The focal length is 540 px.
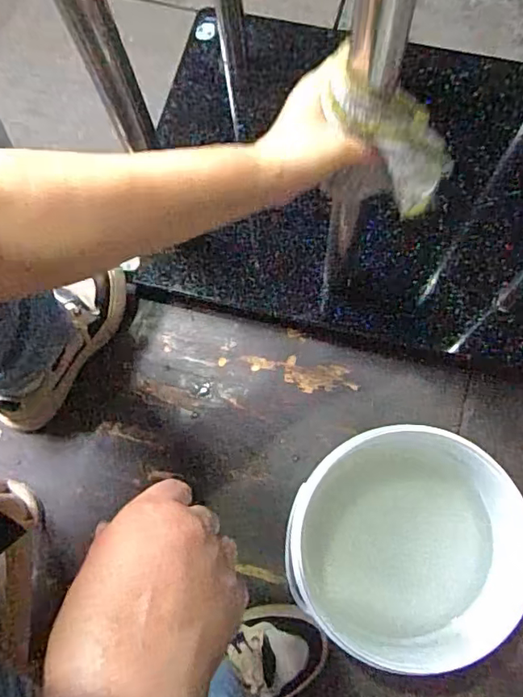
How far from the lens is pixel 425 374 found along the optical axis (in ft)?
2.295

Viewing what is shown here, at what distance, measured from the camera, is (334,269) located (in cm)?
72.1

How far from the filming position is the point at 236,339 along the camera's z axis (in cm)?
73.8

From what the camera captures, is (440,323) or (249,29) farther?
(249,29)

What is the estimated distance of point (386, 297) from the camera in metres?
0.713

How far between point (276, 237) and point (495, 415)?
0.368 m

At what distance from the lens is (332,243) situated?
72.8 cm

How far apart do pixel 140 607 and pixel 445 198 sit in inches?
26.80

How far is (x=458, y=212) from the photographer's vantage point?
0.735 meters

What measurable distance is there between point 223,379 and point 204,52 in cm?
49.1

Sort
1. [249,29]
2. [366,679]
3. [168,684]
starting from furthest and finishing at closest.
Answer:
[249,29]
[366,679]
[168,684]

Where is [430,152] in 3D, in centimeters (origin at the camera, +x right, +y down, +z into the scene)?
(12.9, -14.8, 42.4)

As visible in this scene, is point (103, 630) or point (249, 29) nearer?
point (103, 630)

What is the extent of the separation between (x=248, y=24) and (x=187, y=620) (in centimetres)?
85.2

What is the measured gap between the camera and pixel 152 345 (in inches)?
29.25

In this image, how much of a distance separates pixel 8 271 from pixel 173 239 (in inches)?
4.51

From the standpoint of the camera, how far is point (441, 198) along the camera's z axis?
0.738 meters

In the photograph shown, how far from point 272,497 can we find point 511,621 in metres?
0.290

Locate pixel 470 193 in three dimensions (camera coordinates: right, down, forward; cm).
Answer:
(28.2, -20.8, 74.4)

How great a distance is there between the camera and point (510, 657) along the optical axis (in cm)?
62.5

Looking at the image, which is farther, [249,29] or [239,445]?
[249,29]

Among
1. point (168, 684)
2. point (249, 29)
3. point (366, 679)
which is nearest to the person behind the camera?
point (168, 684)

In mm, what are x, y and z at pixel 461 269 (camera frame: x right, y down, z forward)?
(260, -101, 710)
